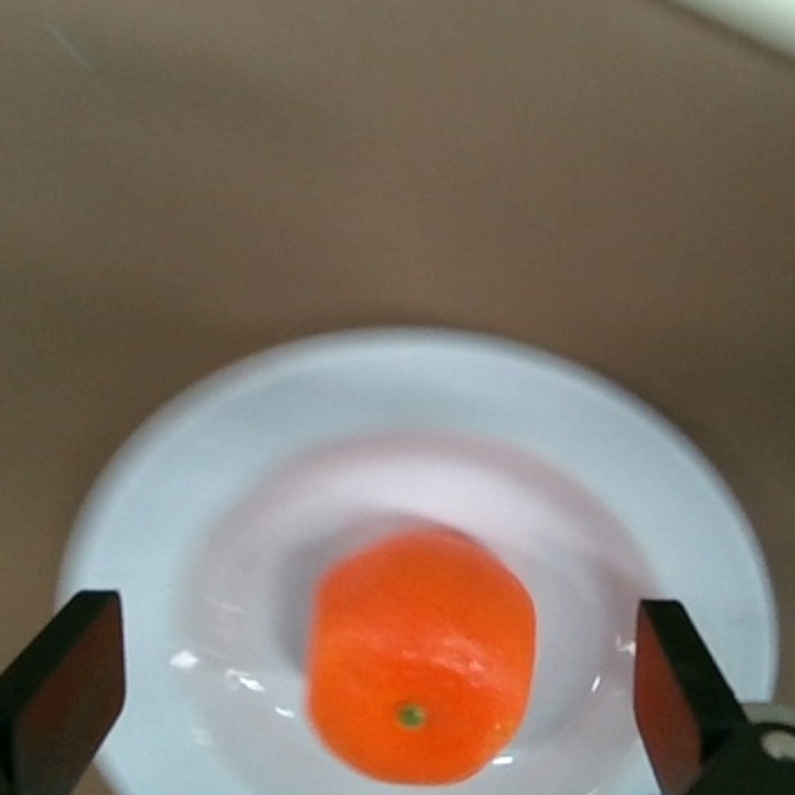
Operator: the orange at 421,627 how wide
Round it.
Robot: The width across the orange at 421,627 works out to 7 cm.
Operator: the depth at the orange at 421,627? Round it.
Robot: Looking through the camera, the orange at 421,627 is about 25 cm away.
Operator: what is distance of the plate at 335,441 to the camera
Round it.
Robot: From the viewpoint of this photo, the plate at 335,441 is 27 cm away.
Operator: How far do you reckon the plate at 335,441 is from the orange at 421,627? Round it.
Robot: Taking depth into account, the plate at 335,441 and the orange at 421,627 are 6 cm apart.
